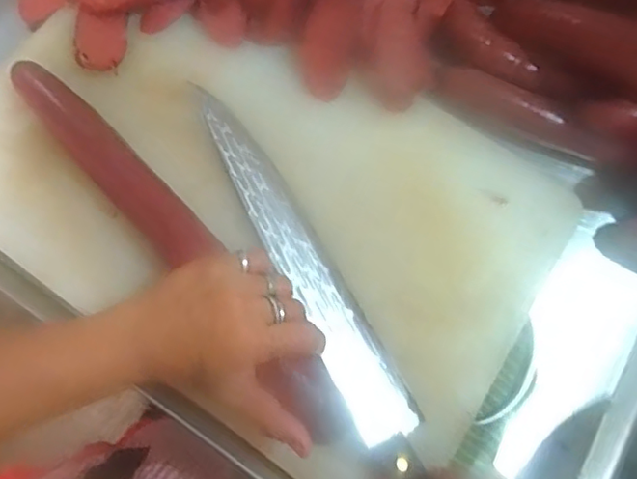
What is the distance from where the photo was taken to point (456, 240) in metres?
0.449

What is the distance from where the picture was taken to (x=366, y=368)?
40.9cm

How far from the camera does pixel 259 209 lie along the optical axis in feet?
1.403

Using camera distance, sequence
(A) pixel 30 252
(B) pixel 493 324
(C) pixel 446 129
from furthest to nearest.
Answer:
1. (C) pixel 446 129
2. (B) pixel 493 324
3. (A) pixel 30 252

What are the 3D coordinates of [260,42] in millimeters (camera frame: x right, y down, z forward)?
(-52, -168, 479)

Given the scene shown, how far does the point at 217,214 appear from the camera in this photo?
1.372 ft

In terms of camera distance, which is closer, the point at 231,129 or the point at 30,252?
the point at 30,252

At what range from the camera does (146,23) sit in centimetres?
46.2

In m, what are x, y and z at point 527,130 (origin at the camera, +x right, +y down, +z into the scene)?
(0.165, -0.091, 0.498)

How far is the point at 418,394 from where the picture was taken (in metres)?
0.413

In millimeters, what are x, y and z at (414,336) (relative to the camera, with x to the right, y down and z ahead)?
(62, 65, 423)

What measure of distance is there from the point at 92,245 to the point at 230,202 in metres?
0.105

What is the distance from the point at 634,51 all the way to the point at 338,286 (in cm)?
27.6

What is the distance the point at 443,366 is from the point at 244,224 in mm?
168

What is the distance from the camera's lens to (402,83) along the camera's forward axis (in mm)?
486

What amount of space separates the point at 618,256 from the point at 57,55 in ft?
1.572

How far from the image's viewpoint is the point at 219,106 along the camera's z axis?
17.87 inches

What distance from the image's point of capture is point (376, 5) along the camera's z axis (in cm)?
46.5

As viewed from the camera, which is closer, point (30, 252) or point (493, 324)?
point (30, 252)

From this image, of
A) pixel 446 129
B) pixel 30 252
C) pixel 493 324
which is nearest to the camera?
pixel 30 252

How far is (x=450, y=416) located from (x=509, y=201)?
0.168 metres

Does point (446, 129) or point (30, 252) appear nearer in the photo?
point (30, 252)

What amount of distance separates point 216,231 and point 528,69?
289 millimetres
